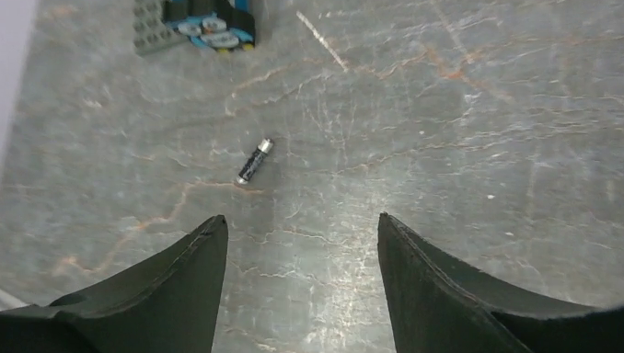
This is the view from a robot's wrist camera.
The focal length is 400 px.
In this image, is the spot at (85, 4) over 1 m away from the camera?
no

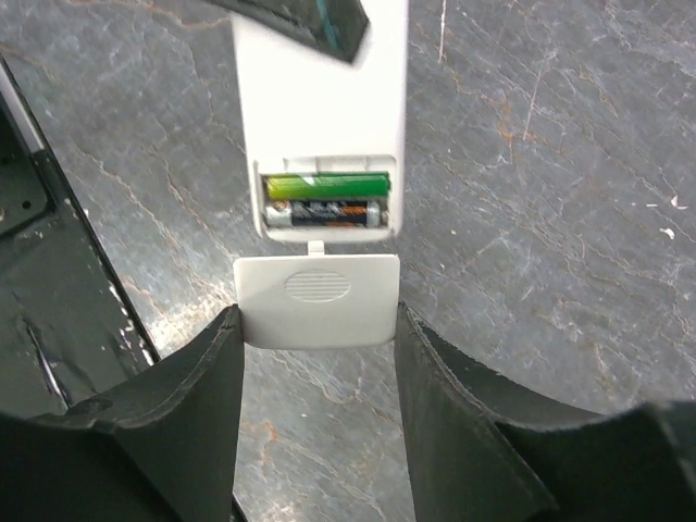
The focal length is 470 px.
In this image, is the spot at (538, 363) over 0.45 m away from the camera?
no

